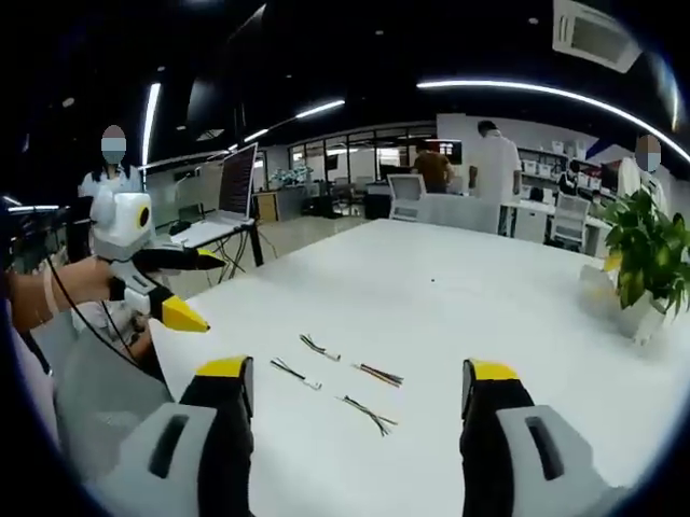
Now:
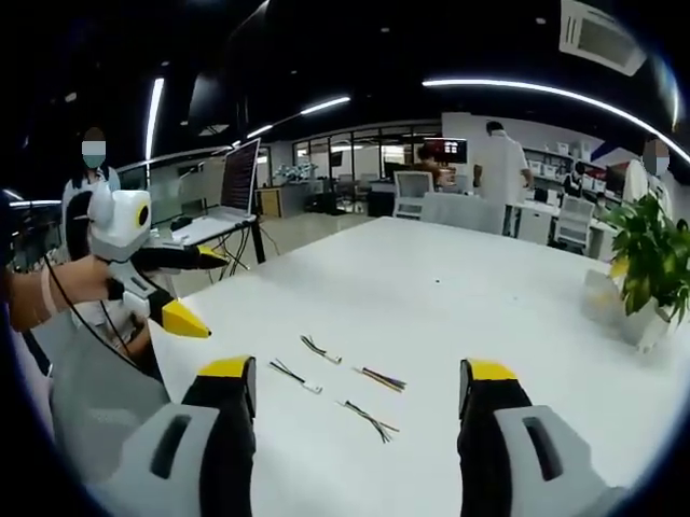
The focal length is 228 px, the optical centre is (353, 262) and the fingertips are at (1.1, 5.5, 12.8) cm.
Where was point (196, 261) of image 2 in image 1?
[195, 262]
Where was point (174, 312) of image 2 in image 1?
[174, 308]
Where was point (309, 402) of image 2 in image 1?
[309, 397]
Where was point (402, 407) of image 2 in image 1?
[400, 401]
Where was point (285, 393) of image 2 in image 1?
[285, 390]
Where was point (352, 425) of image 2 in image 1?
[350, 420]
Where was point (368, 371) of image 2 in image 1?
[366, 368]
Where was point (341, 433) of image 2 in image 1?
[340, 427]
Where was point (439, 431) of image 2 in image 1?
[437, 424]
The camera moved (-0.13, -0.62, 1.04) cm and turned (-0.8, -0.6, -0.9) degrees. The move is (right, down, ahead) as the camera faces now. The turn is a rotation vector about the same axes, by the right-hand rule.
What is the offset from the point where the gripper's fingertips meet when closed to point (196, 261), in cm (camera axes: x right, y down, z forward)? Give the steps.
In image 1: (195, 262)
Lens distortion: too large to triangulate
Estimated depth ~ 25.4 cm
Right of the camera ~ -21.0 cm
Down from the camera ~ -0.1 cm
Offset = (right, down, depth) - fingertips = (-21.0, -0.1, 25.4) - (1.1, 5.5, 12.8) = (-22.1, -5.6, 12.6) cm
If I closed now, would that point be between the fingertips? no
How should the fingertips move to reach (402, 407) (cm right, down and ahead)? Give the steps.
In image 1: (400, 401)
Lens distortion: too large to triangulate
Estimated depth ~ 23.9 cm
Right of the camera ~ 6.2 cm
Down from the camera ~ 18.3 cm
Offset = (right, down, depth) - fingertips = (6.2, 18.3, 23.9) - (1.1, 5.5, 12.8) = (5.1, 12.8, 11.1) cm
If I closed now, would that point be between the fingertips? no
